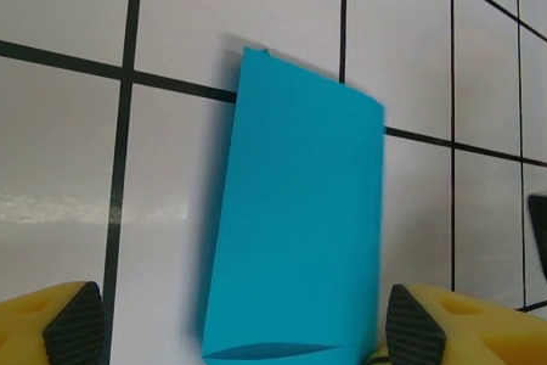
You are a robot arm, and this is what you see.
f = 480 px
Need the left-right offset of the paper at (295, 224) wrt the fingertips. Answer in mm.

Right by 20 mm.

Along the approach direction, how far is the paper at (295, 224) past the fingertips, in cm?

7.7 cm.

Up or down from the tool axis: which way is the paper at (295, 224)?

Down.

